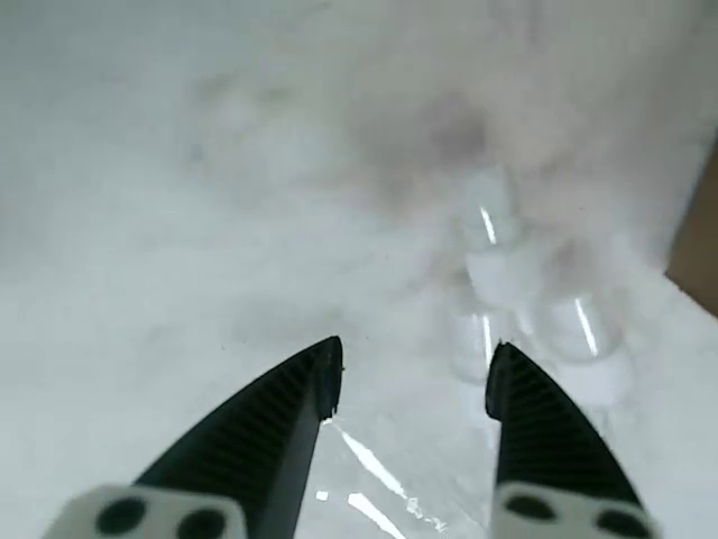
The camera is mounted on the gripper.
closest between the point at (99, 90) and the point at (508, 290)	the point at (99, 90)
camera range to the point at (35, 157)	140 millimeters
depth at the point at (678, 188)	157 millimeters
the point at (108, 193) depth value	147 millimeters
depth of the point at (247, 34)	131 millimeters
3D dist the point at (537, 44) to the point at (247, 34)	77 millimeters
camera-to-point at (537, 44) distance	138 millimeters
point-to-point distance the point at (508, 290)–the point at (99, 90)	135 millimeters
